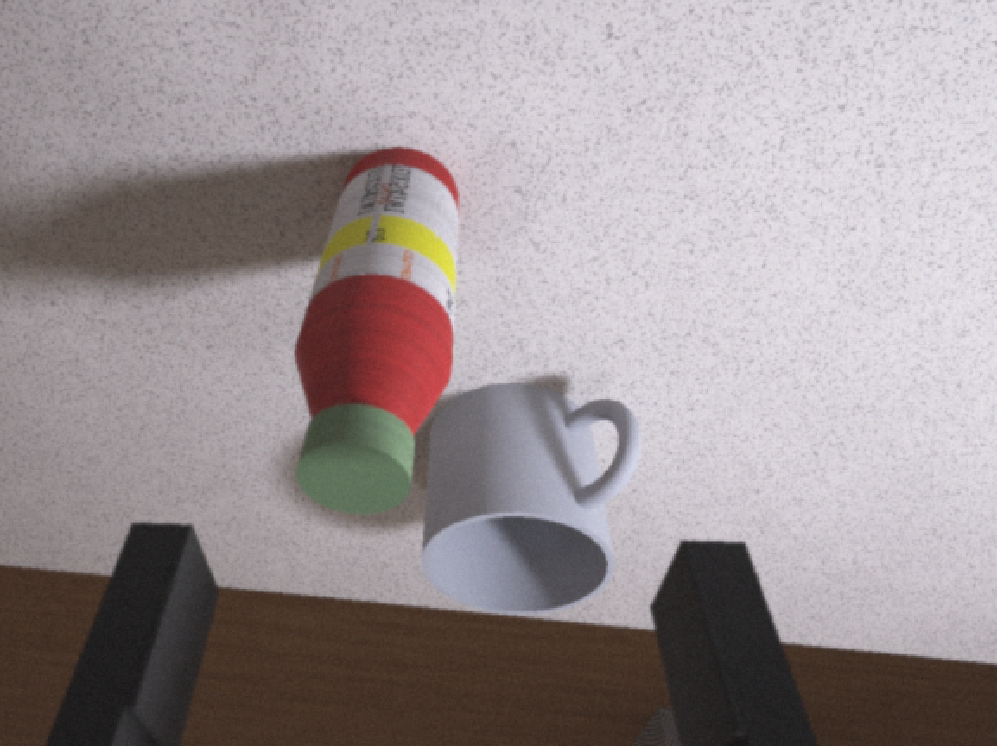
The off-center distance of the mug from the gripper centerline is 4.1 centimetres right.
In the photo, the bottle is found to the left of the gripper.
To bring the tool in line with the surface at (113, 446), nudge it left.
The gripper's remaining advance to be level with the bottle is 7.8 centimetres.
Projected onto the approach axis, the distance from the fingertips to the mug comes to 12.1 centimetres.
